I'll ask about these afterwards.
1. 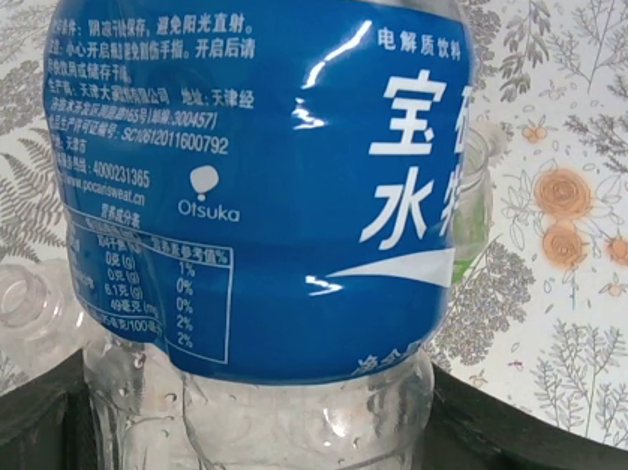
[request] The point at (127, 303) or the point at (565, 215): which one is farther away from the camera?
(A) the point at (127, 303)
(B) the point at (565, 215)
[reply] B
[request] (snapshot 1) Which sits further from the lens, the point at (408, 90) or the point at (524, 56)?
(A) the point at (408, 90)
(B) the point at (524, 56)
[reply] B
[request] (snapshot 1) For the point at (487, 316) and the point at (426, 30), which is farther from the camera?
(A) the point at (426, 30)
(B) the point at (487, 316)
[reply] B
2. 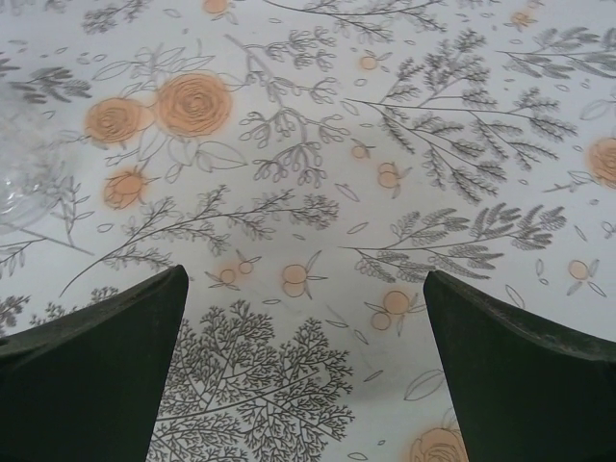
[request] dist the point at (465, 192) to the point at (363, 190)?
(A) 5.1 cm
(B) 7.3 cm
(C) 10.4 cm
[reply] A
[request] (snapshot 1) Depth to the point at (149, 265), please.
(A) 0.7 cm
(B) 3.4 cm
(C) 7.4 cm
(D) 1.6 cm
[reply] C
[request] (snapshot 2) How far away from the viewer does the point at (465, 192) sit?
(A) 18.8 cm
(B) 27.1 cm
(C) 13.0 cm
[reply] A
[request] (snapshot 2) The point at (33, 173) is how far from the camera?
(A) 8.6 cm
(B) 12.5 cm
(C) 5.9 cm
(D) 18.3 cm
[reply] D
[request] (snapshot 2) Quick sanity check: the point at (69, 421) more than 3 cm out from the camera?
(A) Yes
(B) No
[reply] A
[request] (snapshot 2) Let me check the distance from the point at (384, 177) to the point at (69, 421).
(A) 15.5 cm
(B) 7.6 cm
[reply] A
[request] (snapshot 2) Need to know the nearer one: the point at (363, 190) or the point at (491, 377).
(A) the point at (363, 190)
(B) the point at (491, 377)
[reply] B
